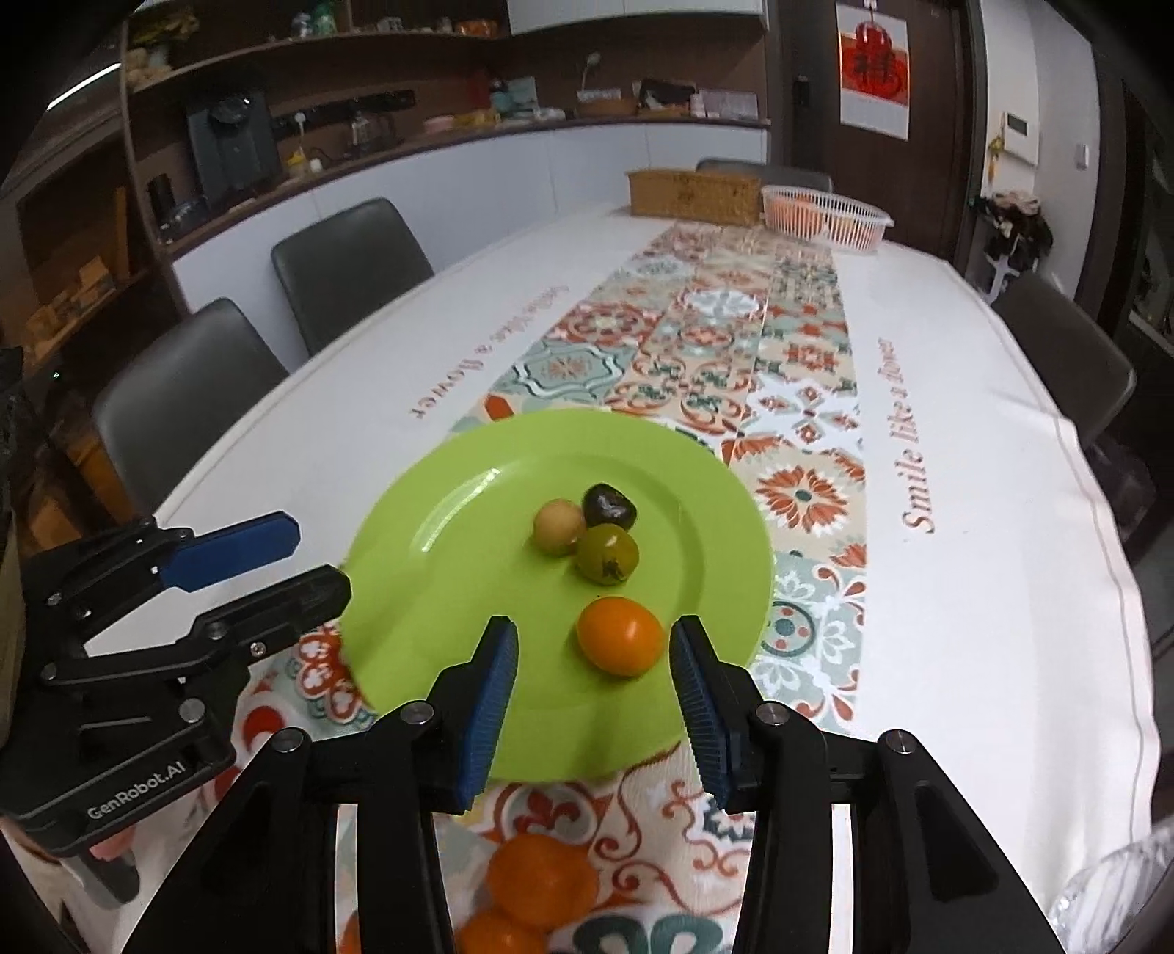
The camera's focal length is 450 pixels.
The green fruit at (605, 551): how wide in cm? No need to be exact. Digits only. 3
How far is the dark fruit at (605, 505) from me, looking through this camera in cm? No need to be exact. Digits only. 22
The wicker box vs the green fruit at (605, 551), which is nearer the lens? green fruit
